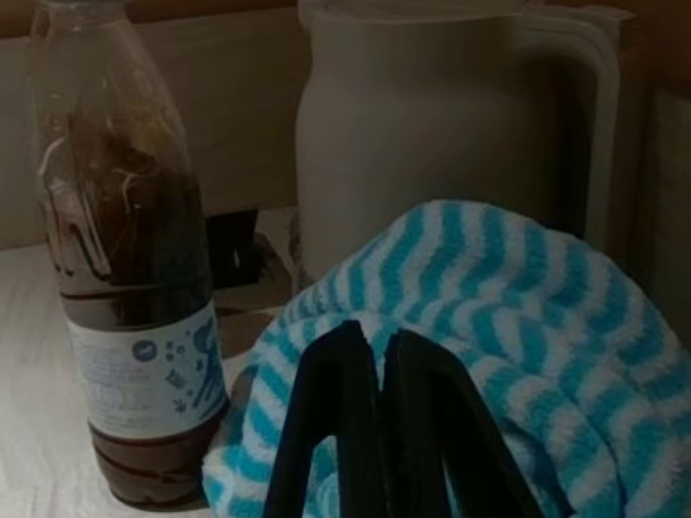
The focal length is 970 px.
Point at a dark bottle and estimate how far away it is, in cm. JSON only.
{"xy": [117, 187], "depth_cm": 38.1}
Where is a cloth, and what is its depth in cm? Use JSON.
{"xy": [495, 285], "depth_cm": 39.1}
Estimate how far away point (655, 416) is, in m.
0.326
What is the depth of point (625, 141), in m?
0.437
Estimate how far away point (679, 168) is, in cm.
43.1
